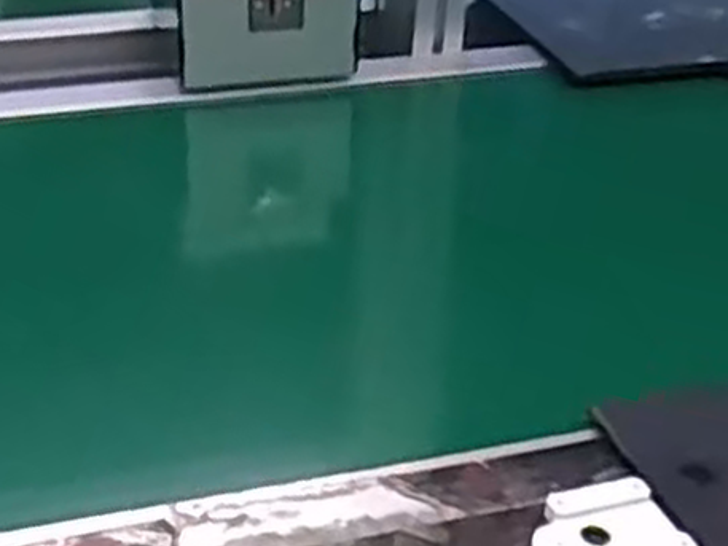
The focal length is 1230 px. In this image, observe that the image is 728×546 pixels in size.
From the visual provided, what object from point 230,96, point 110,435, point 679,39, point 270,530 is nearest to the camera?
point 270,530

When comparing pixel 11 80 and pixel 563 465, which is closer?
pixel 563 465

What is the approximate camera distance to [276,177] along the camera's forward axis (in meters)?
0.896

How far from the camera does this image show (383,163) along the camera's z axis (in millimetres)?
1014

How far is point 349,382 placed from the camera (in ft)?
3.974

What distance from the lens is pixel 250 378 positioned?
3.958 feet

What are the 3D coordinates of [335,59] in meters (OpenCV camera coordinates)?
(-0.020, -0.146, 0.844)

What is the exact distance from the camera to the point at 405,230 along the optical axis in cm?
104.8

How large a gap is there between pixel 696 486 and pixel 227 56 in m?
0.457

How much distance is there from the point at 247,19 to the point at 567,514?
451 mm

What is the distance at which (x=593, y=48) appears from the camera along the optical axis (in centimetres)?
91.2

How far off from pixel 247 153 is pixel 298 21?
4.11 inches

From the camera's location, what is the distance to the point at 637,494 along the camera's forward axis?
0.491 metres

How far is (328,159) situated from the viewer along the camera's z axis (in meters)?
0.908

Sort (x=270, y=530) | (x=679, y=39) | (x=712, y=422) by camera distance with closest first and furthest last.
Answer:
(x=270, y=530), (x=712, y=422), (x=679, y=39)

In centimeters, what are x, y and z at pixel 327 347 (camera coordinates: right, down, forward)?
(-3.6, 7.4, 121.4)

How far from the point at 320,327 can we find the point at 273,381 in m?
0.072

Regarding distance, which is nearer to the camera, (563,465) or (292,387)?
(563,465)

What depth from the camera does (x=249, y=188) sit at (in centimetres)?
89.0

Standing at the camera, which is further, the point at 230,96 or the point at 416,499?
the point at 230,96

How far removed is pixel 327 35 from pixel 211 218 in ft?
0.531

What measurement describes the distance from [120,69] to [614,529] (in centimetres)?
58.2

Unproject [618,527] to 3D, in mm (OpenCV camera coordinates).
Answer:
(97, 97, 476)
